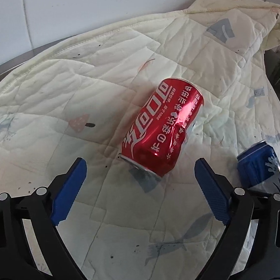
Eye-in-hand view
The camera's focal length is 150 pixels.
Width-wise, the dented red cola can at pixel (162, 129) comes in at 5.6 cm.
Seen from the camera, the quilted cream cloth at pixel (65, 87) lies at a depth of 16.0 cm.
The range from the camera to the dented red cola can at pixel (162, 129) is 14.3 cm.
